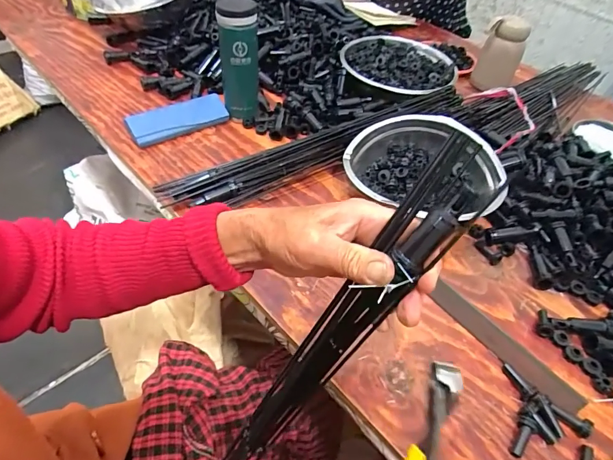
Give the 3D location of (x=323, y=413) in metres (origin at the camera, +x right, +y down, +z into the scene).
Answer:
(0.026, 0.282, 0.604)

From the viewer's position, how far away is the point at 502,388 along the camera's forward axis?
1.357 ft

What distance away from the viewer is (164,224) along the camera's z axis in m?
0.328

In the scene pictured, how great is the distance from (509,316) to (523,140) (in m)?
0.327

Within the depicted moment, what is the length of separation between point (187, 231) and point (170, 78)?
1.841 ft

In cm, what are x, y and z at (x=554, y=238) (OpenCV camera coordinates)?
(33.6, 1.1, 53.4)

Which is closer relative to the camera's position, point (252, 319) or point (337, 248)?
point (337, 248)

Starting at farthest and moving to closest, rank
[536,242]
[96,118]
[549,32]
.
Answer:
[549,32] → [96,118] → [536,242]

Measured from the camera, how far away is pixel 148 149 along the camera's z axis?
0.636m

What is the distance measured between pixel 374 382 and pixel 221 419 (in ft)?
0.780

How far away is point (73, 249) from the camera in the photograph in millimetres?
323

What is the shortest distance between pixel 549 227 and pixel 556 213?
2.4 centimetres

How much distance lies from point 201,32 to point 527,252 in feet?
2.503

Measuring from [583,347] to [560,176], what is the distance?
0.267 m

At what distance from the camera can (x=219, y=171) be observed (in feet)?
1.894

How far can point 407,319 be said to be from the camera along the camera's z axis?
0.249m

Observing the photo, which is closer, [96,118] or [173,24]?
[96,118]

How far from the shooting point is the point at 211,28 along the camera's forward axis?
854 millimetres

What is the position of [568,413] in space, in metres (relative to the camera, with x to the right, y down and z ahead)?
(0.262, 0.183, 0.393)

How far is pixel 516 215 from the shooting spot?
563 millimetres

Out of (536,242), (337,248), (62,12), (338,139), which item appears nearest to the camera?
(337,248)

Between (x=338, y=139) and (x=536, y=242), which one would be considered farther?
(x=338, y=139)

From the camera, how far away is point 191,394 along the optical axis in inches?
19.55
